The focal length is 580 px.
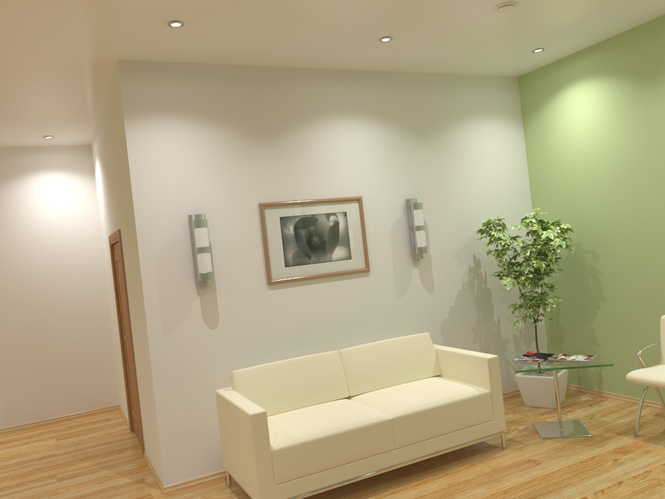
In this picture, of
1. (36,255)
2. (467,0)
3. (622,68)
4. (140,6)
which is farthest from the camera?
(36,255)

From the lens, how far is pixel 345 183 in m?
5.24

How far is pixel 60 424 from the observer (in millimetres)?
6819

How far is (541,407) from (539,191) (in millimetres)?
2218

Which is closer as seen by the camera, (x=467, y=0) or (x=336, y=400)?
(x=467, y=0)

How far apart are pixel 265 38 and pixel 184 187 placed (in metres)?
1.31

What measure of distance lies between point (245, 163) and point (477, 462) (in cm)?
300

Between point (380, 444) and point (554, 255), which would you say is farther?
point (554, 255)

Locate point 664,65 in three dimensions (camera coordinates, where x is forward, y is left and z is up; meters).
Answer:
(4.79, -2.75, 1.53)

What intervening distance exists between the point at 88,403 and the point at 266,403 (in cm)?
381

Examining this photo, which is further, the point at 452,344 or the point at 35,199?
the point at 35,199

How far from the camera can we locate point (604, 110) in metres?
5.33

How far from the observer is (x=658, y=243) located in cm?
498

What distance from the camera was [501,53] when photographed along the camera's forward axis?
17.5ft

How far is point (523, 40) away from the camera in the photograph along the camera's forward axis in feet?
16.5

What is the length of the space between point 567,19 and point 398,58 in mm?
1404

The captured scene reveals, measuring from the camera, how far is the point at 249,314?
4792 millimetres

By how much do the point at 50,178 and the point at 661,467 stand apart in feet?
22.7

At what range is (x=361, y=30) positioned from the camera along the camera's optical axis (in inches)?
172

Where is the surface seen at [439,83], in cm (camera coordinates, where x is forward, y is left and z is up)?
(576, -107, 166)

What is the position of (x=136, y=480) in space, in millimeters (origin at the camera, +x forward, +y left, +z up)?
(4763, 1625, -1910)

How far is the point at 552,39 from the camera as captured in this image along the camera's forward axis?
5071 millimetres

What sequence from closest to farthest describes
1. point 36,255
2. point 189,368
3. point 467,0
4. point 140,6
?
1. point 140,6
2. point 467,0
3. point 189,368
4. point 36,255
